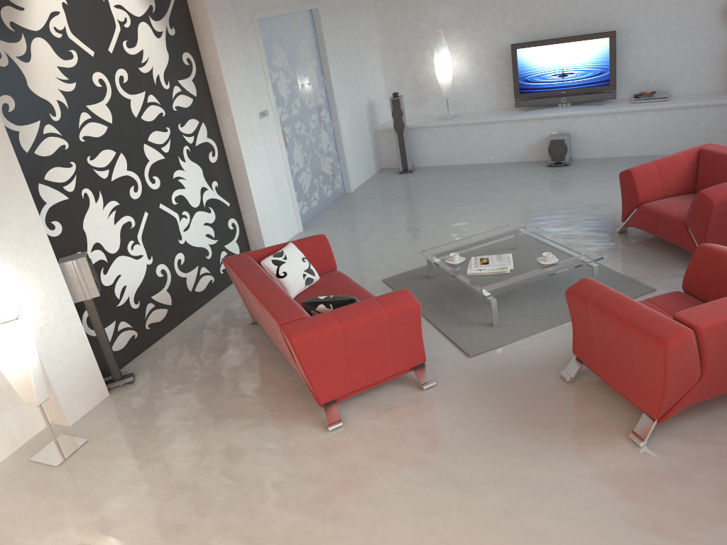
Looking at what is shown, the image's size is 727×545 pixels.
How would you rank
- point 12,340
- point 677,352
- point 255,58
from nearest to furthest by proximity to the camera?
1. point 677,352
2. point 12,340
3. point 255,58

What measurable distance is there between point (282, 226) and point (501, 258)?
3063mm

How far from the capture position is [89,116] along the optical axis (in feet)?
16.2

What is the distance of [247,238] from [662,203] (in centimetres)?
413

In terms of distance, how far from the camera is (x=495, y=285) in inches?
194

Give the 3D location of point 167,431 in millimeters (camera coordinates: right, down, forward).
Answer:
(-1354, 1103, 4358)

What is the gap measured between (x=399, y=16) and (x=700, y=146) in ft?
16.9

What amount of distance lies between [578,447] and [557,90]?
6437 mm

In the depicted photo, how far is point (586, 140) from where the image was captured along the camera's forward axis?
28.0 ft

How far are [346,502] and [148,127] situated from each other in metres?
3.71

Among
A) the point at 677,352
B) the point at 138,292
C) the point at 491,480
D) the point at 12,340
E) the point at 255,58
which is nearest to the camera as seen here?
the point at 677,352

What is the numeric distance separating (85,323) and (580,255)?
4015 millimetres

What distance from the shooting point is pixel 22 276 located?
4252 millimetres

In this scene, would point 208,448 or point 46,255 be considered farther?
point 46,255

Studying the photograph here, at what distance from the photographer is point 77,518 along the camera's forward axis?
3706mm

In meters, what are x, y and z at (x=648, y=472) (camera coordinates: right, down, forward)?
(1.50, 1.05, 3.30)

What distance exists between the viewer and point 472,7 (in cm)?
896

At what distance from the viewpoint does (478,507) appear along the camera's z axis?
3.27 metres

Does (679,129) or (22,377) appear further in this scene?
(679,129)

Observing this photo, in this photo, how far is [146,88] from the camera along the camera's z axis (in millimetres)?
5471

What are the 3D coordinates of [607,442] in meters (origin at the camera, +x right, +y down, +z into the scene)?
(1.38, 0.96, 3.56)

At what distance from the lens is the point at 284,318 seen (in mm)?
3989

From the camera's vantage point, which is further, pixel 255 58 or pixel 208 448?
pixel 255 58
